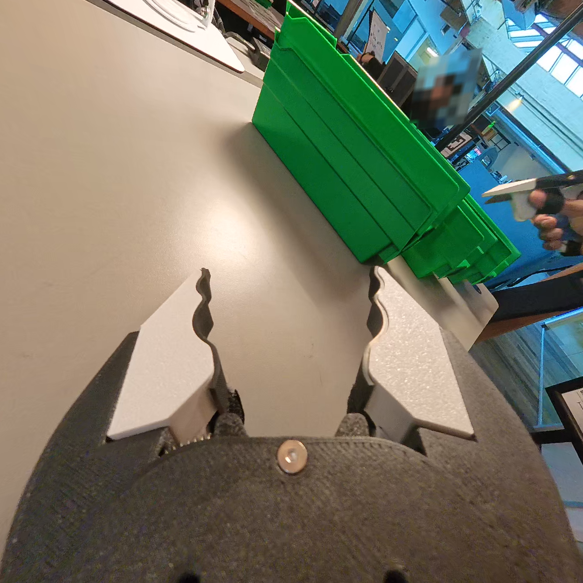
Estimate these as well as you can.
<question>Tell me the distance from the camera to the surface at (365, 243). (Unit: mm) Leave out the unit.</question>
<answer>301</answer>
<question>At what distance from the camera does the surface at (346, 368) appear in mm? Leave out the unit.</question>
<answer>209</answer>
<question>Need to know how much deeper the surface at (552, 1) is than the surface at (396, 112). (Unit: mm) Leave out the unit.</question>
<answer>3475</answer>
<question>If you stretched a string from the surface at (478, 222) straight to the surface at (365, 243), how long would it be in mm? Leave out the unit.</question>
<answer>219</answer>
